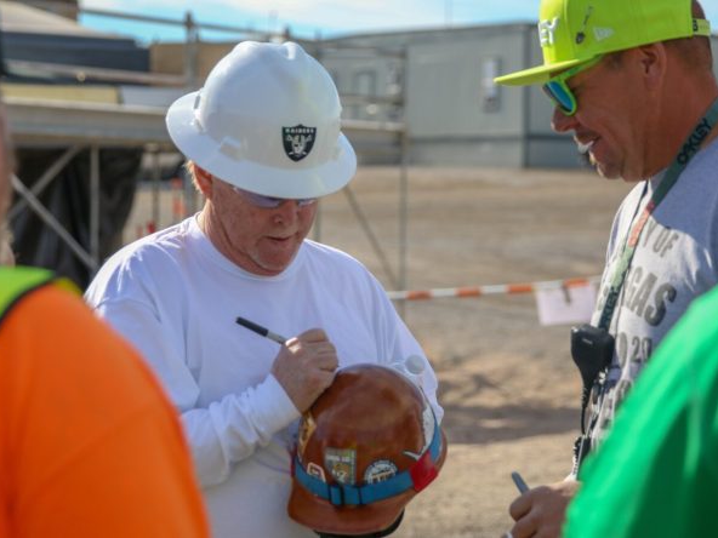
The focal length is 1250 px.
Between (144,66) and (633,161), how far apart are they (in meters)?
11.6

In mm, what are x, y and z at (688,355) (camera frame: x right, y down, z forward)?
(326, 86, 1235)

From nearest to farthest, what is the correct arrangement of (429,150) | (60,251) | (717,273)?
(717,273) < (60,251) < (429,150)

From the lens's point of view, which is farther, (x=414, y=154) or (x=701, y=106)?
(x=414, y=154)

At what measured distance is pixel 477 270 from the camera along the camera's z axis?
68.1 ft

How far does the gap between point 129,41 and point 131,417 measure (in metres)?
13.1

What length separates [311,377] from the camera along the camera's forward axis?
8.80 feet

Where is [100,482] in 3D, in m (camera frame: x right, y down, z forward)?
(-0.27, 0.22, 1.28)

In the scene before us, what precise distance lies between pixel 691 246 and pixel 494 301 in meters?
15.5

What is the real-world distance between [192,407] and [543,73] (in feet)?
3.50

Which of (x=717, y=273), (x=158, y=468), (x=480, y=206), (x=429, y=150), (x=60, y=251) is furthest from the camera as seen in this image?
(x=429, y=150)

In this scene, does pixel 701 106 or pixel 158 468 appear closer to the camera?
pixel 158 468

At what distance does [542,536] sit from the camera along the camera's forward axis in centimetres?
240

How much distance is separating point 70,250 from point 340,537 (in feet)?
33.3

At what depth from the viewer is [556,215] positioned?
91.1ft

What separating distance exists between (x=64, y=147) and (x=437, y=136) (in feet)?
107

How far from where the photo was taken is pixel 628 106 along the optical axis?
8.82 ft

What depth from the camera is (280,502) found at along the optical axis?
2807 millimetres

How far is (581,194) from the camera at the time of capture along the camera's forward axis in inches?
1251

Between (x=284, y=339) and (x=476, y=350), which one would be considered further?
(x=476, y=350)

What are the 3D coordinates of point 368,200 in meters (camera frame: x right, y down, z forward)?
(0.23, -1.75, 31.75)

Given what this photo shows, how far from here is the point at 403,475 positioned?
265cm

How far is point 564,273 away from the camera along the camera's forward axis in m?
19.8
